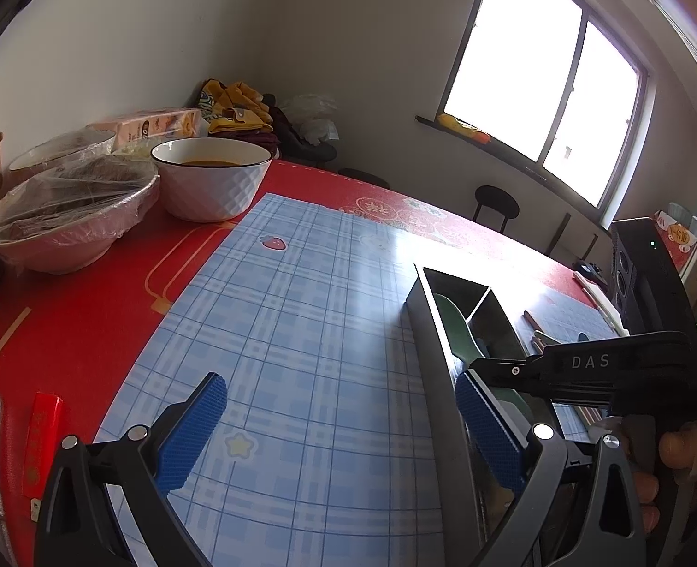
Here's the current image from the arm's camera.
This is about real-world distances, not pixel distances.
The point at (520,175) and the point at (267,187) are 131.8 centimeters apart.
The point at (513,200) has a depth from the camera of 116.4 centimeters.
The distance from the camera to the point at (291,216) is 35.0 centimeters.
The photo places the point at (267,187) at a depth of 41.0 centimeters.
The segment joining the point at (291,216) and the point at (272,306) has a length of 16.9 centimeters.
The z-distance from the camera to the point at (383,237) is 37.6 centimeters.
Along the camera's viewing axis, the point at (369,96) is 102.8 centimeters out.
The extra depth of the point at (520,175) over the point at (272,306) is 95.7 centimeters.
